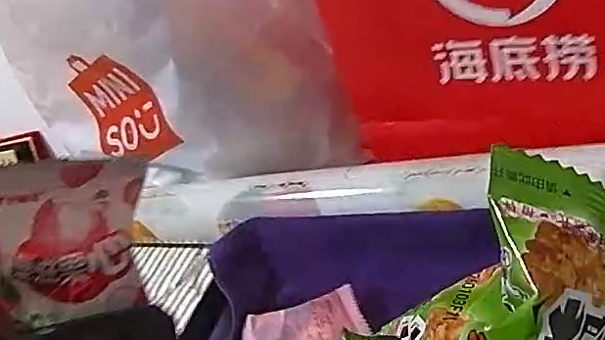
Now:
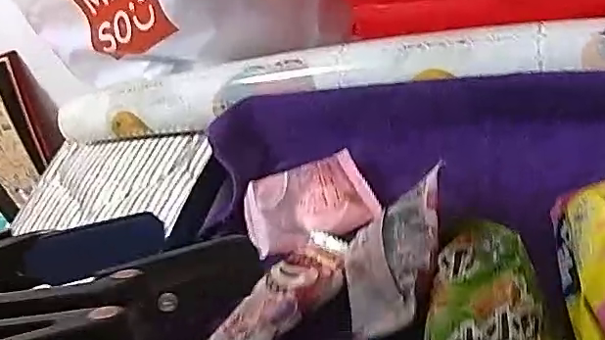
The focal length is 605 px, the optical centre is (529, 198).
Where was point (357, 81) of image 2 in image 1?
[362, 209]
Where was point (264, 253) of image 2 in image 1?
out of view
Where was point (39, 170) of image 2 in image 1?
hidden
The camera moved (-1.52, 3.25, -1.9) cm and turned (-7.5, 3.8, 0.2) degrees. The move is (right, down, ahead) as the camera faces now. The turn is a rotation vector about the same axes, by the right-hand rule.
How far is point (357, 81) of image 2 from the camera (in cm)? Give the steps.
Same point in image 1: (362, 209)
Lens distortion: too large to triangulate
Depth ≈ 34.6 cm
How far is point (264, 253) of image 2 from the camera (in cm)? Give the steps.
Same point in image 1: out of view, so can't triangulate
Depth ≈ 28.0 cm
